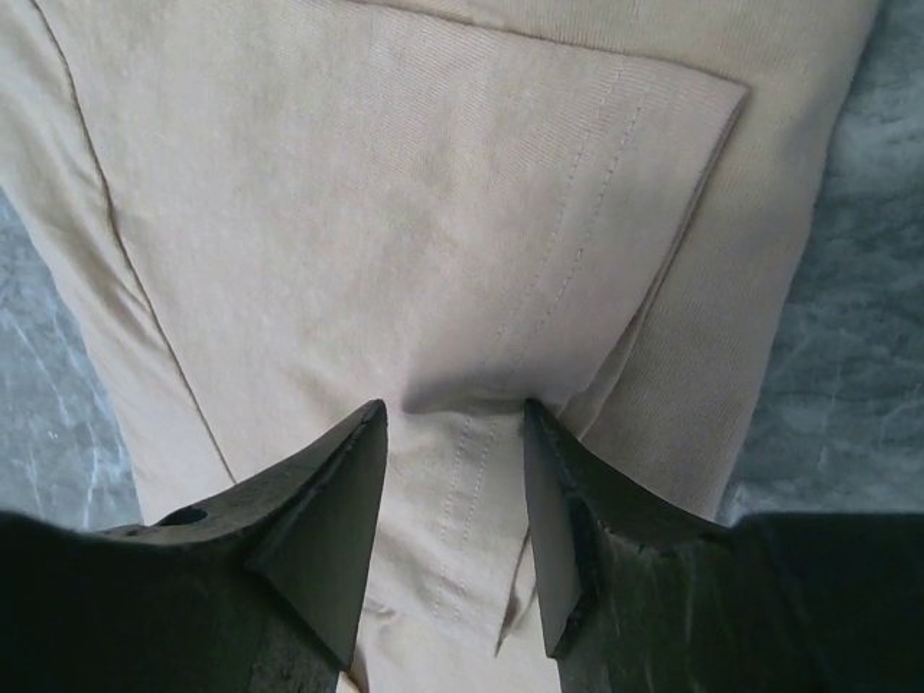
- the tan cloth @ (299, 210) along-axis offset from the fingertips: 4.8 cm
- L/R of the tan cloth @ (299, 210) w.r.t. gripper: left
